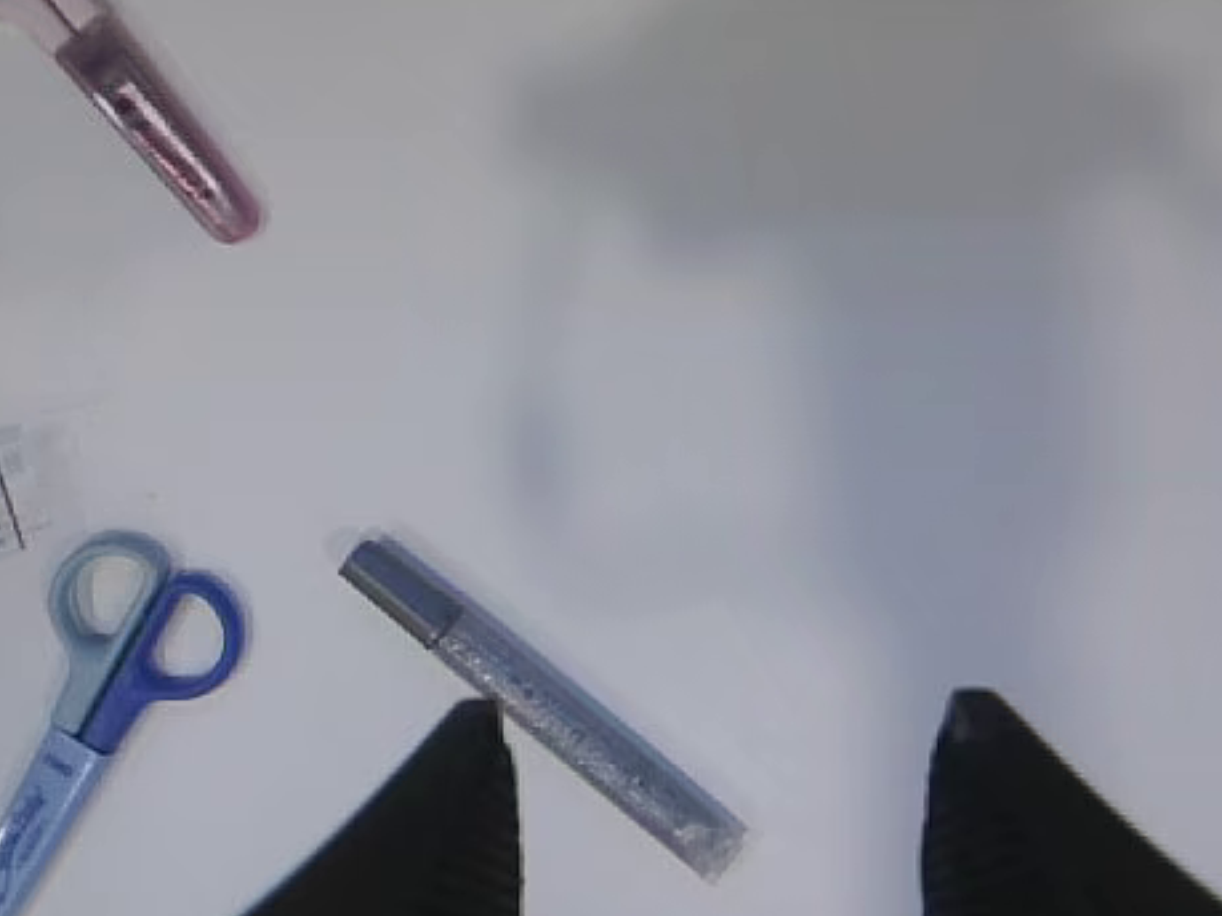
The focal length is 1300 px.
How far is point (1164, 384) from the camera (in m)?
0.342
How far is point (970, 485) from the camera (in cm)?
34.7
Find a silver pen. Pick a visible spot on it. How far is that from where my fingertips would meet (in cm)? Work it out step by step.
Where the fingertips would meet: at (713, 733), depth: about 12.1 cm
Silver pen: at (445, 621), depth: about 34.8 cm
Forward = object depth - fingertip depth = 34.8 - 12.1 = 22.7 cm
Right of the fingertips: about -7.3 cm
Down from the fingertips: about 1.8 cm
Total distance = sqrt(forward^2 + right^2 + down^2) = sqrt(22.7^2 + (-7.3)^2 + 1.8^2) = 23.9 cm
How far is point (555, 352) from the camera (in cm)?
35.3
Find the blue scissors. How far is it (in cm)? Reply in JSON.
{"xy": [115, 680], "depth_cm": 35.8}
